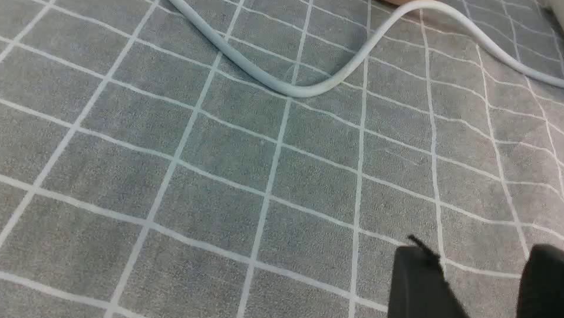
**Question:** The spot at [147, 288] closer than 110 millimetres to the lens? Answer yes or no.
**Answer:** No

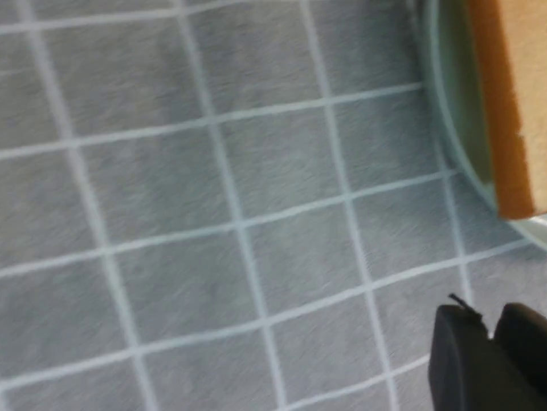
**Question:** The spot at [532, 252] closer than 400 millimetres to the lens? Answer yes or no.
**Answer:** Yes

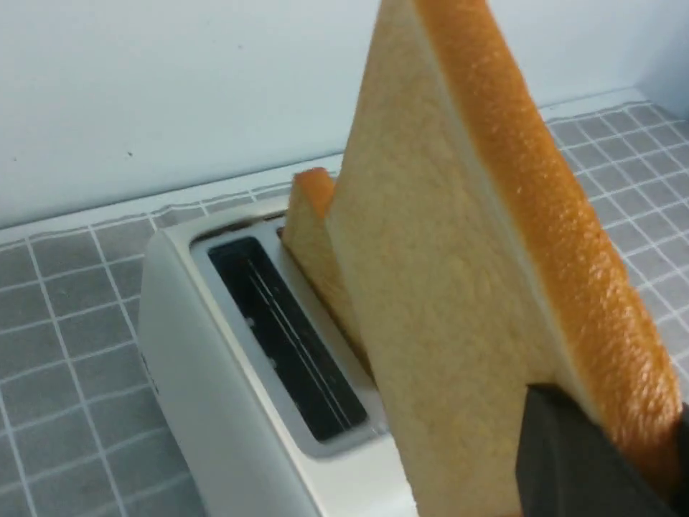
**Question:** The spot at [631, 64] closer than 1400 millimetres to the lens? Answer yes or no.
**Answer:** Yes

